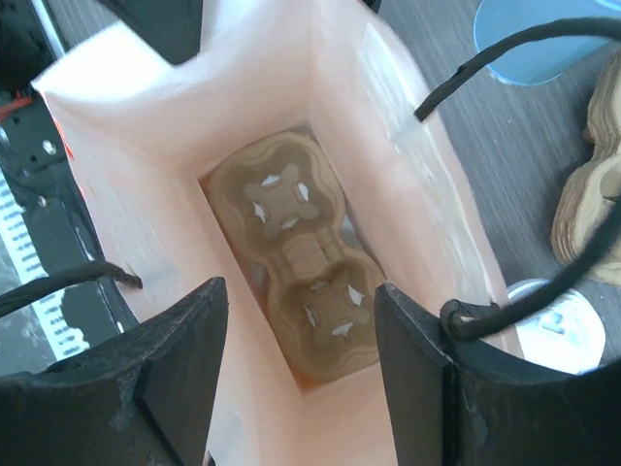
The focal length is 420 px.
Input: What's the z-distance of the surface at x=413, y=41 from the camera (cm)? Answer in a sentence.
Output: The estimated depth of the surface at x=413, y=41 from the camera is 41.3 centimeters.
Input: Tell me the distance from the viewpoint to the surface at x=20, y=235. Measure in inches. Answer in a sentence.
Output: From the lens, the surface at x=20, y=235 is about 15.8 inches away.
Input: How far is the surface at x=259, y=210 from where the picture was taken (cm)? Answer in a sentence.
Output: Relative to the camera, the surface at x=259, y=210 sits at a depth of 35.8 centimeters.
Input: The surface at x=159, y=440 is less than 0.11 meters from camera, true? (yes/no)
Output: Yes.
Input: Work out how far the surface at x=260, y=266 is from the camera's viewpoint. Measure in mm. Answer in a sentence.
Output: Seen from the camera, the surface at x=260, y=266 lies at a depth of 367 millimeters.
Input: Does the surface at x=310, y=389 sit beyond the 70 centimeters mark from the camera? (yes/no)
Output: No.
